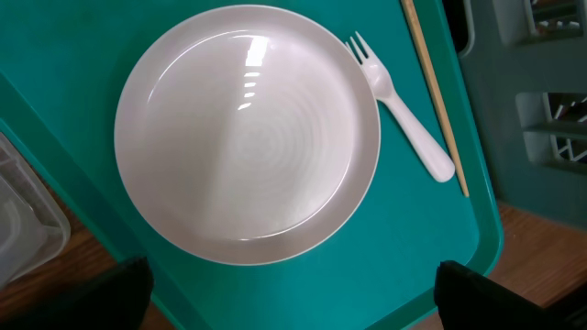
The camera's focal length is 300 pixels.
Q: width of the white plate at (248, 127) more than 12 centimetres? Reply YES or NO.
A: YES
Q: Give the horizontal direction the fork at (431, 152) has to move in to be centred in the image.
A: left
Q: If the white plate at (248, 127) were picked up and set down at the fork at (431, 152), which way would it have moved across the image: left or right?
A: right
